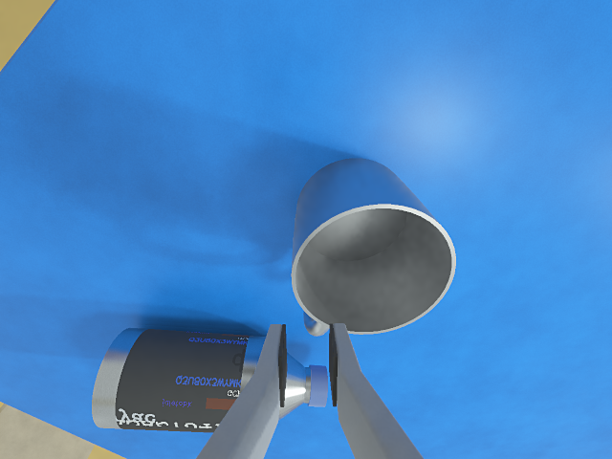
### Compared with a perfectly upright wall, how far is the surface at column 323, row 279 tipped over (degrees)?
2

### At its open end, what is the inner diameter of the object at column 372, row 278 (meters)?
0.075

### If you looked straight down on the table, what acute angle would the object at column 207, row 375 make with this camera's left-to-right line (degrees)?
7

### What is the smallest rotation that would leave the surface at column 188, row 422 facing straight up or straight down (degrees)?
5

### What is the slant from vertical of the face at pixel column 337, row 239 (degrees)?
90

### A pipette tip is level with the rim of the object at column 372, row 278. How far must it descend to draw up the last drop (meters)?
0.063

